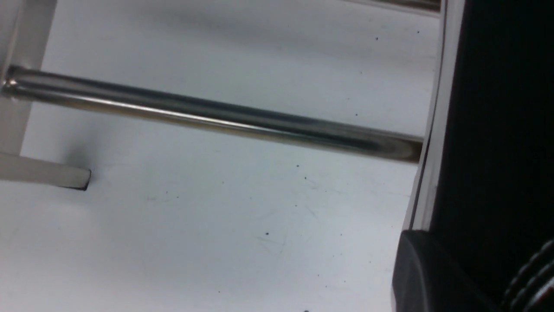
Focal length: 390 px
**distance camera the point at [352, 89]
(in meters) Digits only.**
0.226

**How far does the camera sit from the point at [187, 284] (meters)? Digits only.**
0.208

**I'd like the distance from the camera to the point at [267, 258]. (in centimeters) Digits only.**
21.2

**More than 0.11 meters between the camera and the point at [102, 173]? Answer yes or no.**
Yes.

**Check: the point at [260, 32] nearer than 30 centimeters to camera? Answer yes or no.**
Yes.

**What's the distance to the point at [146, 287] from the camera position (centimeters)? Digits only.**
20.7

